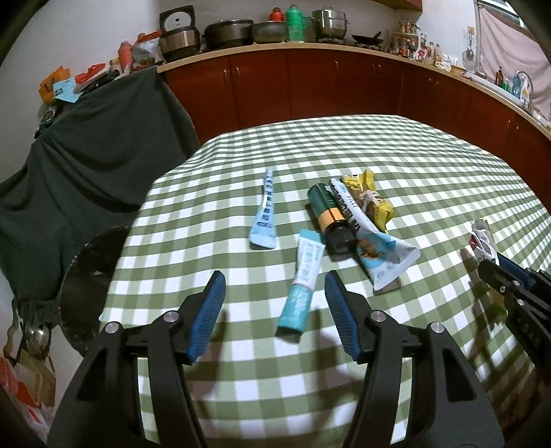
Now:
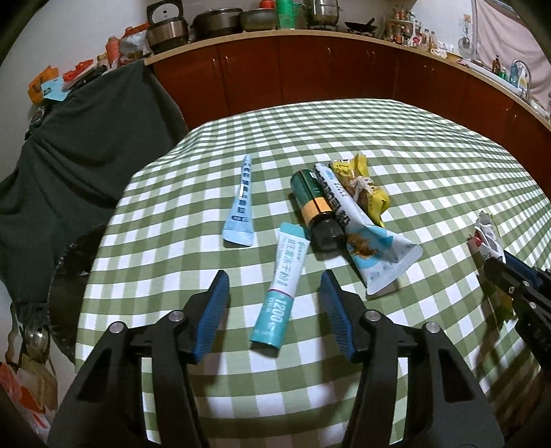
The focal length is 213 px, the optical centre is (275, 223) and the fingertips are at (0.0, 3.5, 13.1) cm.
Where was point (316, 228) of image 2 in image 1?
[331, 234]
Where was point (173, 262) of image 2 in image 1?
[203, 261]
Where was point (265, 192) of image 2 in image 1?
[284, 202]
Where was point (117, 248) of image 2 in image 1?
[143, 248]
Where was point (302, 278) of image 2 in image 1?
[319, 276]
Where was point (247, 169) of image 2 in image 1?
[269, 181]
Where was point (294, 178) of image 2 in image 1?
[311, 190]
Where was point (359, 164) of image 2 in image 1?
[367, 179]
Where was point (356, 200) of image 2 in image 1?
[364, 210]
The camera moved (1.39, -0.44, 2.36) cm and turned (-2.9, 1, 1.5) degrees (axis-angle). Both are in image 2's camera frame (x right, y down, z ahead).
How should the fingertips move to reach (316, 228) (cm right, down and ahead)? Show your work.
Same point in image 1: (331, 234)
Lens distortion: too large to triangulate
Depth by eye ≈ 14.1 cm
Right of the camera = (x - centre x) × depth / focal length = (316 - 275) × 14.1 / 213 = 2.7 cm
Down from the camera = (y - centre y) × depth / focal length = (228 - 223) × 14.1 / 213 = 0.3 cm
Offset = (right, down, depth) - fingertips = (2.7, 0.3, 14.1) - (0.0, 3.5, 13.1) = (2.7, -3.2, 1.0) cm
Between the fingers? no
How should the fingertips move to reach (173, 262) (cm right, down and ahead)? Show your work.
Same point in image 1: (203, 261)
Lens distortion: too large to triangulate
Depth by eye ≈ 14.3 cm
Right of the camera ≈ -7.6 cm
Down from the camera ≈ 2.9 cm
Offset = (right, down, depth) - fingertips = (-7.6, 2.9, 14.3) - (0.0, 3.5, 13.1) = (-7.6, -0.6, 1.2) cm
Between the fingers? no
